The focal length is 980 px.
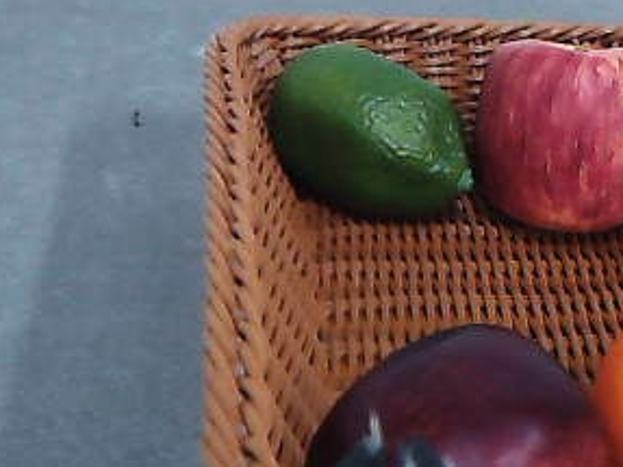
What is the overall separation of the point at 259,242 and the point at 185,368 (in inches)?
2.54

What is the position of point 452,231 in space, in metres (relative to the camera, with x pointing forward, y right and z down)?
(0.372, 0.054, -0.001)

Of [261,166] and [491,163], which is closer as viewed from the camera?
[261,166]

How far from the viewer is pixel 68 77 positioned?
502mm

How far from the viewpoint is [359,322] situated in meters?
0.322

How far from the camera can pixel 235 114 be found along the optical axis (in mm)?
326

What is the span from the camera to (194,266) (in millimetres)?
368

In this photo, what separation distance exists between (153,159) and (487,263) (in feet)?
0.526

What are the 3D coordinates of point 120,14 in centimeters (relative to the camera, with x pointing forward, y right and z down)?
(57.7, -10.8, -12.5)

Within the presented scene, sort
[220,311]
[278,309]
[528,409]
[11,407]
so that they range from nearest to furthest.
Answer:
[528,409]
[220,311]
[278,309]
[11,407]

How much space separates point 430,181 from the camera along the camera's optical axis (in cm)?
34.9

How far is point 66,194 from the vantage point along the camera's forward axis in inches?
16.01

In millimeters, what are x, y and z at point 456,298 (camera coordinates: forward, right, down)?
(336, 50, 22)

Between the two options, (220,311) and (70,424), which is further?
(70,424)

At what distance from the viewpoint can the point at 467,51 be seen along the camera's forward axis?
1.347 feet

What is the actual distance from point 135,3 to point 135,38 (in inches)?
2.21

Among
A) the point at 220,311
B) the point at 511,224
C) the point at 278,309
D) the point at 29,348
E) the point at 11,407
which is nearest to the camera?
the point at 220,311

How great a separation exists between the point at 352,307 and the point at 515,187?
0.075 meters

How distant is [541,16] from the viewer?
0.614 metres

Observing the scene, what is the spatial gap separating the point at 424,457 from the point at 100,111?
1.247 ft

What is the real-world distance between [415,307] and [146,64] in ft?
0.824

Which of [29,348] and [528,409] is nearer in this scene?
[528,409]

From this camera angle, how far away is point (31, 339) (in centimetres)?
33.0
